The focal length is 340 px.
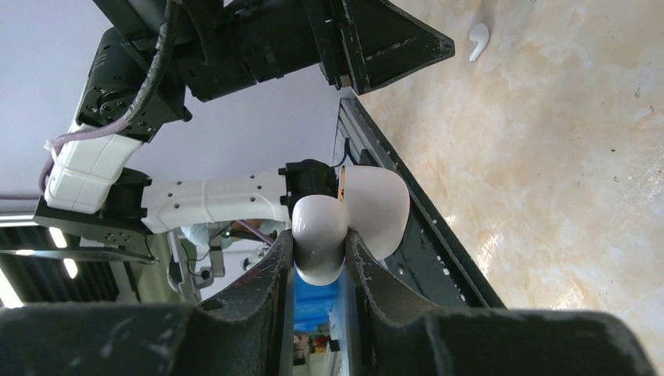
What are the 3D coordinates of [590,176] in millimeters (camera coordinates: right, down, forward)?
(155, -8, 200)

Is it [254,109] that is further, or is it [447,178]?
[254,109]

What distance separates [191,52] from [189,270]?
0.715m

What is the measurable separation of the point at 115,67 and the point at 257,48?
0.108 m

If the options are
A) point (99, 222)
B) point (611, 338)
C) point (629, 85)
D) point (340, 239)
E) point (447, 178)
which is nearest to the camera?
point (611, 338)

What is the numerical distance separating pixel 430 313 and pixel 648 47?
8.53 inches

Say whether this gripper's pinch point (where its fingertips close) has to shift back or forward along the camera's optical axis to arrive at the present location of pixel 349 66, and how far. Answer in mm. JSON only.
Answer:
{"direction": "forward", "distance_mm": 97}

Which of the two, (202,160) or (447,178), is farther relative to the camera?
(202,160)

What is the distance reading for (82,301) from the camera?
3584 mm

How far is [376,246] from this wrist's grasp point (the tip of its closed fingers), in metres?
0.024

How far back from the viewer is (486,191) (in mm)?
294

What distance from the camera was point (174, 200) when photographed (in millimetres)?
449

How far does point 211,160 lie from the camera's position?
2.588 ft

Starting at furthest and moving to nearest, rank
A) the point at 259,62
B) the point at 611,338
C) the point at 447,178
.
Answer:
the point at 447,178, the point at 259,62, the point at 611,338

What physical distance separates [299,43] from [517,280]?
24.6 centimetres

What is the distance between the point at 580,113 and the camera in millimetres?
206

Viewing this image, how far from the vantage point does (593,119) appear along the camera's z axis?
19.8cm

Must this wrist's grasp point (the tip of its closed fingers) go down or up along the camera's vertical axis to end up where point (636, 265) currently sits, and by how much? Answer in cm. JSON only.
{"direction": "down", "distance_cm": 2.0}

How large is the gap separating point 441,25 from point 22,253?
0.901m

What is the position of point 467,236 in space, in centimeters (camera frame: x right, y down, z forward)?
(12.9, 4.5, 32.4)

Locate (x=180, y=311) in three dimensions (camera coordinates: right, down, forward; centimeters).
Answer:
(-1.7, 1.4, 3.8)

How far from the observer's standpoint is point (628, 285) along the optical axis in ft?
0.598

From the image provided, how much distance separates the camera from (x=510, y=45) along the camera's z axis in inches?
10.22

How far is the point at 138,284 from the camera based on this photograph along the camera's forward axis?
438.0 cm

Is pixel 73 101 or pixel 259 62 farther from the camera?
pixel 73 101

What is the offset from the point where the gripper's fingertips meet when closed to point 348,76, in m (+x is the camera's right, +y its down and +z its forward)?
(0.017, -0.107, 0.108)

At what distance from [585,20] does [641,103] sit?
0.064 metres
